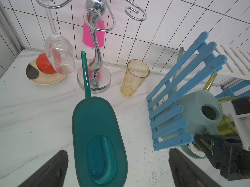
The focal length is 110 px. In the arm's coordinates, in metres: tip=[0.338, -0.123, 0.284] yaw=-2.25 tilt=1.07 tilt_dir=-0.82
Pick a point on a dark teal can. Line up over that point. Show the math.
Dark teal can: at (97, 129)
Where the gripper would land: (89, 163)
Gap right in the picture ≈ -0.004 m
Gap up in the picture ≈ 0.045 m
Picture right, in the arm's axes = (cos(yaw), sin(yaw)) = (cos(-2.25), sin(-2.25)) = (-0.628, -0.778)
Picture up, in the arm's axes = (-sin(yaw), cos(yaw)) = (0.778, -0.628)
Move = gap right * picture right + gap up * picture up = -0.004 * (-0.628, -0.778) + 0.045 * (0.778, -0.628) = (0.038, -0.025) m
Target = tip + move = (0.338, -0.123) + (0.038, -0.025) = (0.376, -0.148) m
Length of the move = sqrt(0.038^2 + (-0.025)^2) = 0.045 m
Lined up before the move (within 0.02 m)? 0.045 >= 0.02, so no
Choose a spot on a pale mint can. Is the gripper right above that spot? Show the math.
Pale mint can: at (194, 110)
Where the gripper would land: (89, 163)
Gap right in the picture ≈ 0.237 m
Gap up in the picture ≈ 0.103 m
Picture right, in the arm's axes = (cos(yaw), sin(yaw)) = (cos(-2.25), sin(-2.25)) = (-0.628, -0.778)
Picture up, in the arm's axes = (-sin(yaw), cos(yaw)) = (0.778, -0.628)
Move = gap right * picture right + gap up * picture up = 0.237 * (-0.628, -0.778) + 0.103 * (0.778, -0.628) = (-0.069, -0.249) m
Target = tip + move = (0.338, -0.123) + (-0.069, -0.249) = (0.269, -0.372) m
Length of the move = sqrt((-0.069)^2 + (-0.249)^2) = 0.258 m
Lined up (within 0.02 m)? 0.258 >= 0.02, so no
